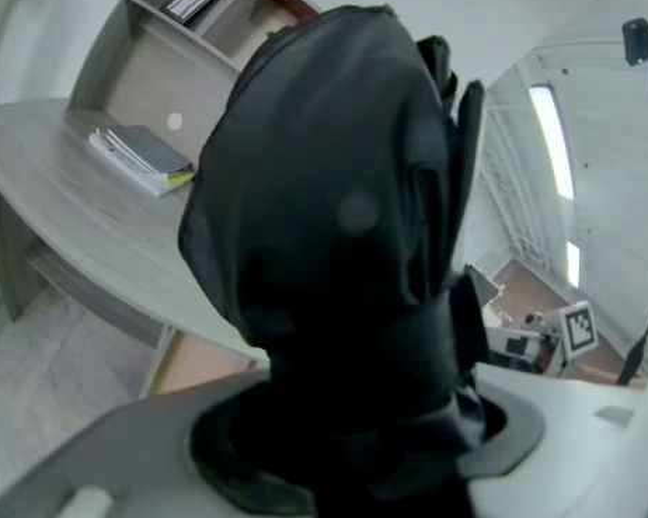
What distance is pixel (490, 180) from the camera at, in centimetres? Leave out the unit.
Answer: 300.0
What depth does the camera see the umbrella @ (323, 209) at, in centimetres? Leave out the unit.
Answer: 7.1
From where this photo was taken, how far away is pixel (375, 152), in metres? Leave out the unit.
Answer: 0.063
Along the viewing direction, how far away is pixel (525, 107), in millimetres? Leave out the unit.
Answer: 1269
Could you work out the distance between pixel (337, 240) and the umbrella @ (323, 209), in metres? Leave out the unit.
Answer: 0.012
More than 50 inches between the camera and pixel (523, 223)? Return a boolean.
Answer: True
